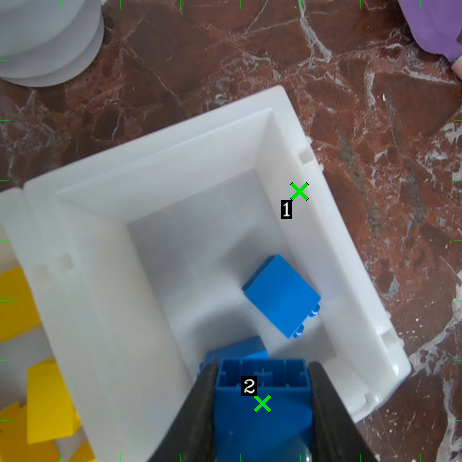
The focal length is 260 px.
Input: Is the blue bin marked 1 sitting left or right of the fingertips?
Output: Right.
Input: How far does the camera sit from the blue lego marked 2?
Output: 83 mm.
